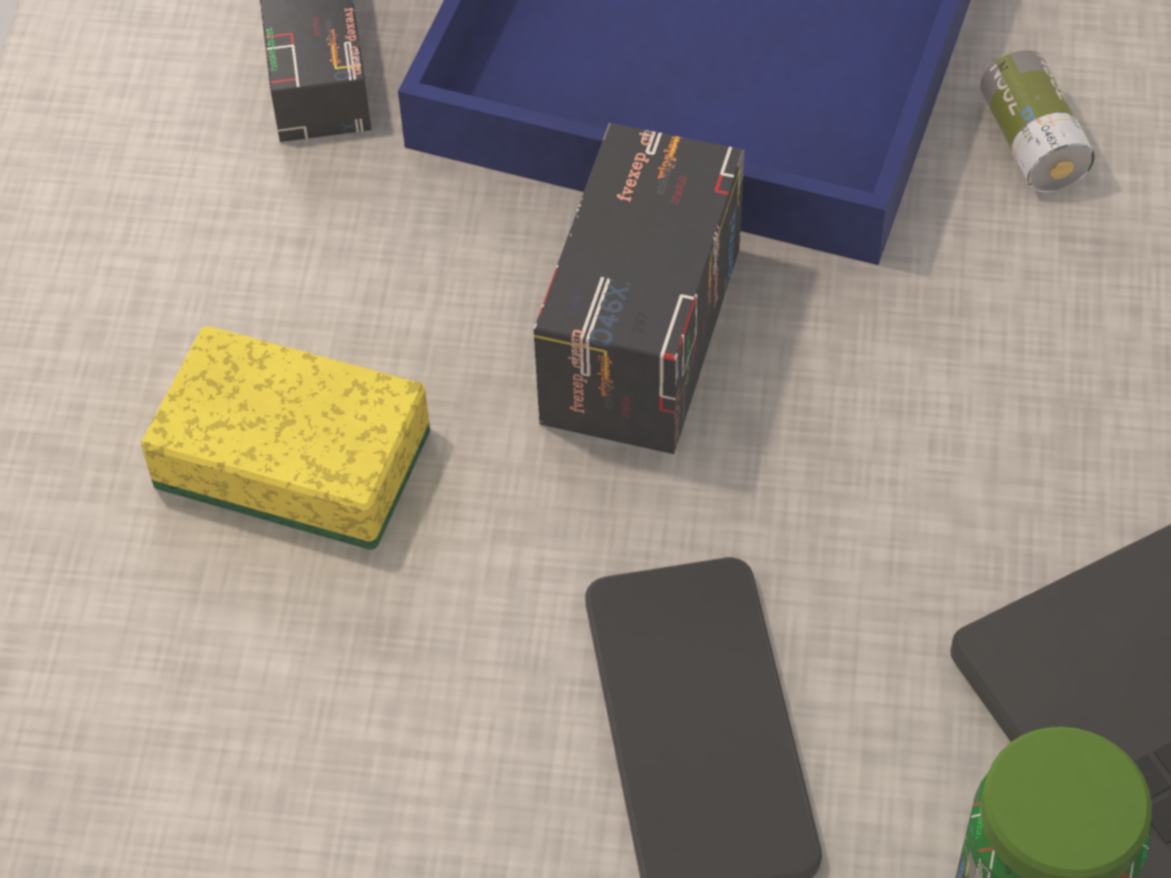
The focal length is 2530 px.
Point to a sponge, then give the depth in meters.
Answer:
(288, 436), 1.066 meters

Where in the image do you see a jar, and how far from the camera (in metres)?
(1059, 811), 0.876 metres

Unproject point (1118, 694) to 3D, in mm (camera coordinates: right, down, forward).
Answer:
(214, 102, 1014)

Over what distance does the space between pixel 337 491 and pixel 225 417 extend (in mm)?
63

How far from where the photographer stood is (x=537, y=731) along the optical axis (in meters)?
1.023

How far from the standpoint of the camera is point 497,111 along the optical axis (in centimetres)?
115.9

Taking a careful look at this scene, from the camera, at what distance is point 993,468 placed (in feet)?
3.578

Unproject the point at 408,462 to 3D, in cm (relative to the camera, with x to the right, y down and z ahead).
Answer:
(-7.6, 1.0, 108.5)

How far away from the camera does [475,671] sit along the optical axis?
1.039 meters

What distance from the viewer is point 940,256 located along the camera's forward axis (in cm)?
115.7

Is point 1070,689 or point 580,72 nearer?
point 1070,689

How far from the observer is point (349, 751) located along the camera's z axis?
1.020 m

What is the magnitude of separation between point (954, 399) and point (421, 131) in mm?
281

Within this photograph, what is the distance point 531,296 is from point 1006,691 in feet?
0.946

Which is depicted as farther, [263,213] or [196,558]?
[263,213]

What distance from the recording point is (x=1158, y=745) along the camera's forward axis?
1.000 meters

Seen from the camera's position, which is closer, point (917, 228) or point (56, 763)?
point (56, 763)

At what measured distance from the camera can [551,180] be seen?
3.884ft

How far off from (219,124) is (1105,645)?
0.489 meters
